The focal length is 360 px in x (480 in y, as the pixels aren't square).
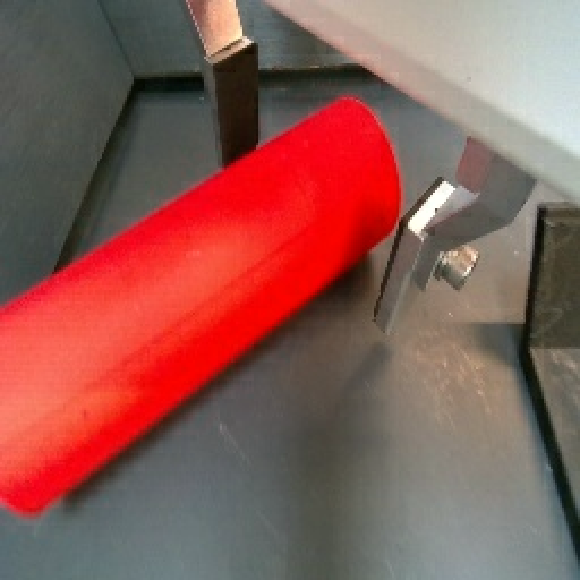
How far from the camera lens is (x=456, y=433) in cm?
12.8

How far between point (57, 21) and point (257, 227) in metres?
0.178

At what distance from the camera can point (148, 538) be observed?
11.9 cm

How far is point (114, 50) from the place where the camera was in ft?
0.748

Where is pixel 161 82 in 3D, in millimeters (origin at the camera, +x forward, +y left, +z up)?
(242, 83, 108)

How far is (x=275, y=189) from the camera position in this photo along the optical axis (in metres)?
0.122

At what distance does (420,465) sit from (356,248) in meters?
0.063

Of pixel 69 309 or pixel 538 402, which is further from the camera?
pixel 538 402

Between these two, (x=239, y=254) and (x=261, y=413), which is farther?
(x=261, y=413)

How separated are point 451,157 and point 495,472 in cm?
12.8

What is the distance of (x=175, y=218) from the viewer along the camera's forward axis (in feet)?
0.387

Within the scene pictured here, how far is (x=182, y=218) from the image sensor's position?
0.117 meters

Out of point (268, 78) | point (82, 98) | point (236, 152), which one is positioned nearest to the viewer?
point (236, 152)

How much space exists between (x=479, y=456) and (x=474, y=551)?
0.024m

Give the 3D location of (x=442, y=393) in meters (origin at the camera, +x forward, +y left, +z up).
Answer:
(0.136, -0.061, -0.029)

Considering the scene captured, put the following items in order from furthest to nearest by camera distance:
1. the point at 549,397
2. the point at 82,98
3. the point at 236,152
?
1. the point at 82,98
2. the point at 236,152
3. the point at 549,397

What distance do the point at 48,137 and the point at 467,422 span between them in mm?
217

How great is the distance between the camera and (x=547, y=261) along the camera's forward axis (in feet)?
0.420

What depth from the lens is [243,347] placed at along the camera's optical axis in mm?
128

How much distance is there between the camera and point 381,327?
141mm

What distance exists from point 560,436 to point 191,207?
0.138 metres

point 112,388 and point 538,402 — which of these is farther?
point 538,402

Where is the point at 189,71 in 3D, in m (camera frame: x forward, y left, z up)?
(0.233, 0.062, 0.110)
